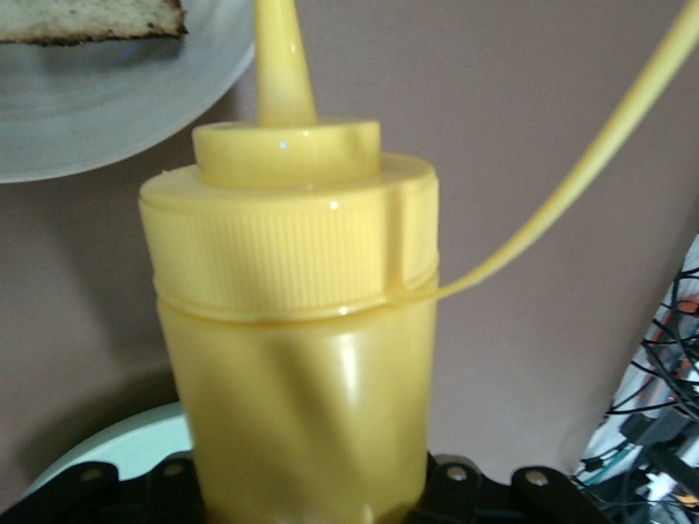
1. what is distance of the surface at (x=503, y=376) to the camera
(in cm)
roughly 42.0 centimeters
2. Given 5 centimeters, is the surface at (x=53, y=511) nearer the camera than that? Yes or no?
no
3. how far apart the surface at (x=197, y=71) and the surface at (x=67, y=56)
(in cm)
roughly 4.2 centimeters
